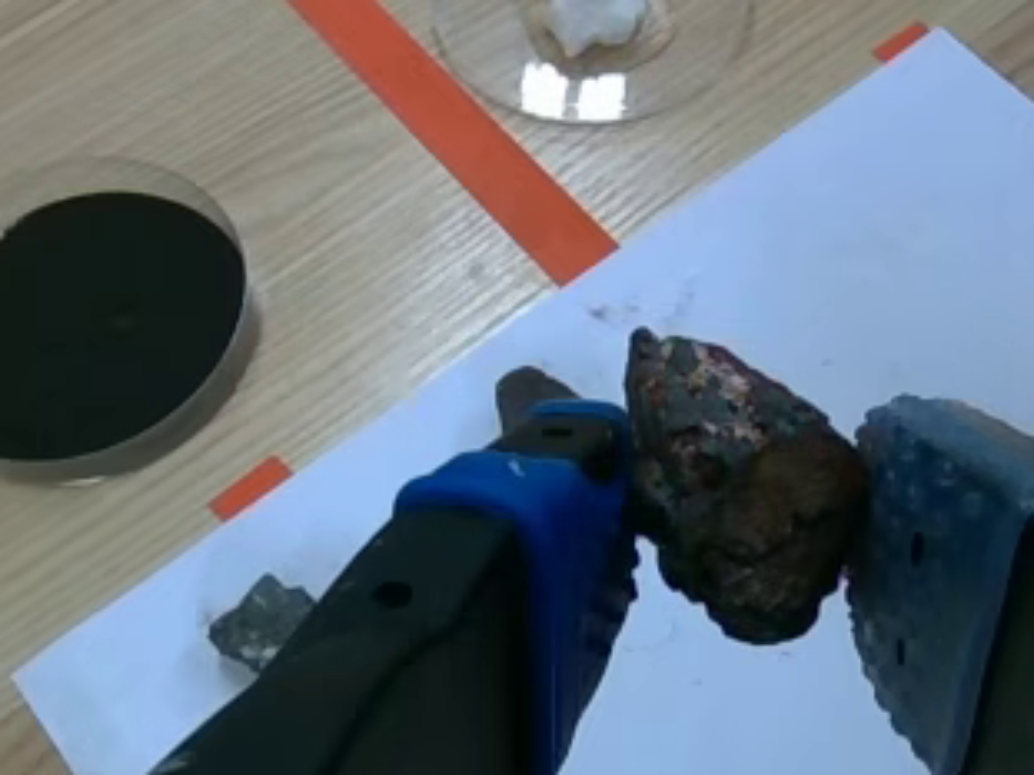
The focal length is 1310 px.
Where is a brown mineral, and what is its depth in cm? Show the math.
Location: (736, 503)
Edge pixels: (630, 429), (842, 566)
Size in pixels = sqrt((842 - 630)**2 + (566 - 429)**2) = 252 px
Actual size ~ 2.6 cm
Depth = focal length * actual size / size in pixels = 1310 * 2.6 / 252 = 13.5 cm
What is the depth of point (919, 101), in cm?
35.9
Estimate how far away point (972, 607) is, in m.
0.11
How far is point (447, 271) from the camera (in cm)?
33.5
